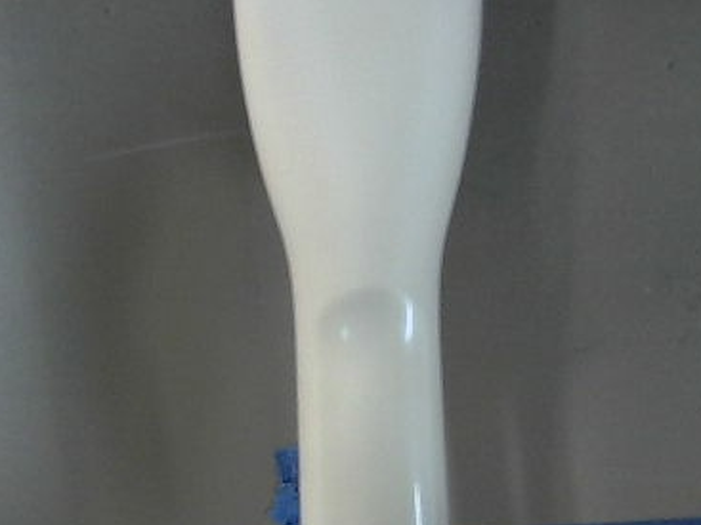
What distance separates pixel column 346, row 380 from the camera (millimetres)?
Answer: roughly 145 mm
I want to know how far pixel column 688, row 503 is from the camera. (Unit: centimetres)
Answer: roughly 21.4 cm
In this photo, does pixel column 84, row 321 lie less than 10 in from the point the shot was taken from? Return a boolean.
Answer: true
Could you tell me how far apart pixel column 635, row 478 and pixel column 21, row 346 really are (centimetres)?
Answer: roughly 14.9 cm
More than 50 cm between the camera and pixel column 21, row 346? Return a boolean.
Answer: false
